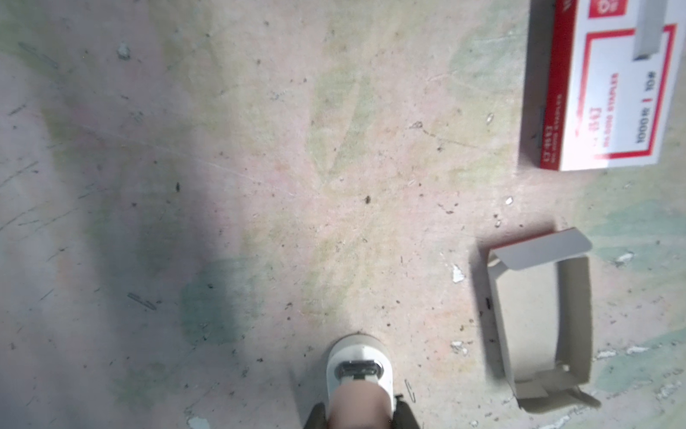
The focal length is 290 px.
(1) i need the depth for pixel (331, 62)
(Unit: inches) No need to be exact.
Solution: 4 in
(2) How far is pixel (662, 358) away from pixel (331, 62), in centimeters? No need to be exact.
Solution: 17 cm
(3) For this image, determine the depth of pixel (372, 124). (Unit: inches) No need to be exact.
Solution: 4 in
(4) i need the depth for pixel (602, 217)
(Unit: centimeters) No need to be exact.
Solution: 10 cm
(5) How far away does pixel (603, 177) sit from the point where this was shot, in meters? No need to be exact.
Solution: 0.10 m
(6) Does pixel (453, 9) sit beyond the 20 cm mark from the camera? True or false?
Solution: false
